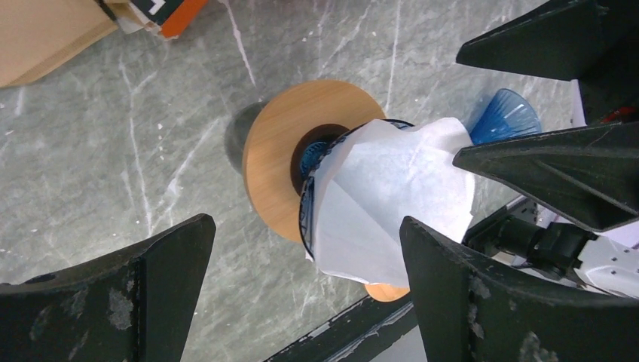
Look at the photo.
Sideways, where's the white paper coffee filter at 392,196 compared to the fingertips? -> Right 0.040 m
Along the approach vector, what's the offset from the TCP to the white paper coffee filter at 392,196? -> About 0.010 m
